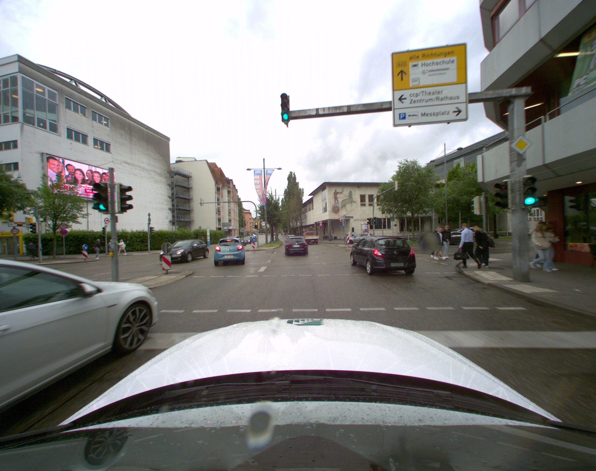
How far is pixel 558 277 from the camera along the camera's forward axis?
662 centimetres

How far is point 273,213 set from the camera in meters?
32.0

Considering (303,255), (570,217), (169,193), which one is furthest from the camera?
(169,193)

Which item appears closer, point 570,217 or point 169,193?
point 570,217

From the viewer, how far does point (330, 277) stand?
794cm

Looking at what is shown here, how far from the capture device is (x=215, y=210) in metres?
59.1

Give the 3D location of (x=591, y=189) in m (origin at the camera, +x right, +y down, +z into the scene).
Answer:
(10.42, -1.60, 8.04)

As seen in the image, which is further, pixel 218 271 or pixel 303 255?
pixel 303 255

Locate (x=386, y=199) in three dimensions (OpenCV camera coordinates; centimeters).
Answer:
(975, -395, 2565)

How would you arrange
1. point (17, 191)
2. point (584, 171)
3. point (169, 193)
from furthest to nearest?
1. point (169, 193)
2. point (17, 191)
3. point (584, 171)

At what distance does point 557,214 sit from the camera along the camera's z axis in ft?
30.3

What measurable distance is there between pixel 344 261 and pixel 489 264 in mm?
6267

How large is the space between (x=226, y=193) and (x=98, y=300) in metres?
66.7

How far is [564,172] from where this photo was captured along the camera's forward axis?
20.9ft

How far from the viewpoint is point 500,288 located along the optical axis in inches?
237

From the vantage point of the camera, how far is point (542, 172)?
6876 millimetres

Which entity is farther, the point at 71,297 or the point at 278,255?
the point at 278,255

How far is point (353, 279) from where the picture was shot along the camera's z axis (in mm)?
7719

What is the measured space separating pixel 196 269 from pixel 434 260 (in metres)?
12.4

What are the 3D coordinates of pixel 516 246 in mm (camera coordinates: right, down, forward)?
(6354, 348, 6602)

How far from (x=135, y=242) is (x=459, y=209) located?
3969 cm

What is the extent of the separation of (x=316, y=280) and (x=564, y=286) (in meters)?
6.47

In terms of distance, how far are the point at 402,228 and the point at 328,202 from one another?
17.2 metres
